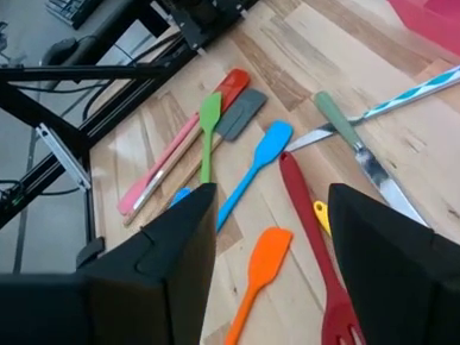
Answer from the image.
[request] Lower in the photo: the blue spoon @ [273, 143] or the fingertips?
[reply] the fingertips
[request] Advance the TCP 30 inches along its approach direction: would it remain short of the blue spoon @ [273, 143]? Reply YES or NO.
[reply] NO
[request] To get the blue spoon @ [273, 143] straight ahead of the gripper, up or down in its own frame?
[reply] down
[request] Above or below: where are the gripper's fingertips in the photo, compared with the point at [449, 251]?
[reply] above
